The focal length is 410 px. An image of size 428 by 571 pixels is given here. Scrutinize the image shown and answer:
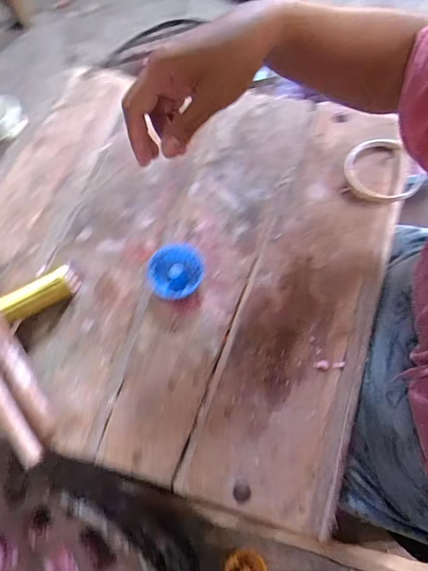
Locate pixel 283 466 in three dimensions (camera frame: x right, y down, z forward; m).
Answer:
(0.067, 0.173, 0.387)

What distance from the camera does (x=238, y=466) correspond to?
389 mm

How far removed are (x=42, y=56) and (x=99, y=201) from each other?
0.883 meters

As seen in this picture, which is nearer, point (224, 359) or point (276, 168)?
point (224, 359)

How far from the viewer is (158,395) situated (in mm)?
422

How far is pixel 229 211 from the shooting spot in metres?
0.511

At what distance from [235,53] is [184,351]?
278mm

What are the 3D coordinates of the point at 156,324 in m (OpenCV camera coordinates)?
(-0.062, 0.042, 0.448)

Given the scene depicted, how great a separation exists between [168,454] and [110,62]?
1.001 metres

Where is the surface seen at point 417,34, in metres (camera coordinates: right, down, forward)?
(0.187, -0.229, 0.381)

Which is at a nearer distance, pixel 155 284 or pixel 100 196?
pixel 155 284

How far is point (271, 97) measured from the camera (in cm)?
57.9

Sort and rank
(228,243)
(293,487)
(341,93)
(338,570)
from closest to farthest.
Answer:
(293,487), (341,93), (228,243), (338,570)

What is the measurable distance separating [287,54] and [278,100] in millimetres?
227

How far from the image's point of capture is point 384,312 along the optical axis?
48.0 centimetres

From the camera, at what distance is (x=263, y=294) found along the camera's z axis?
45.8 cm

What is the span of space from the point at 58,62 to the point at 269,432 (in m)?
1.194

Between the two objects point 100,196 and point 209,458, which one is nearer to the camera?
point 209,458

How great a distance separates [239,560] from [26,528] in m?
0.344

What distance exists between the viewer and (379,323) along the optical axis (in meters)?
0.477

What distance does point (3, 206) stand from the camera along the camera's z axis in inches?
20.83

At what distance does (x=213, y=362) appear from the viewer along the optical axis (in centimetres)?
43.1

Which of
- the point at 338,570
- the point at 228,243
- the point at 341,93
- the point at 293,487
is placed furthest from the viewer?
the point at 338,570
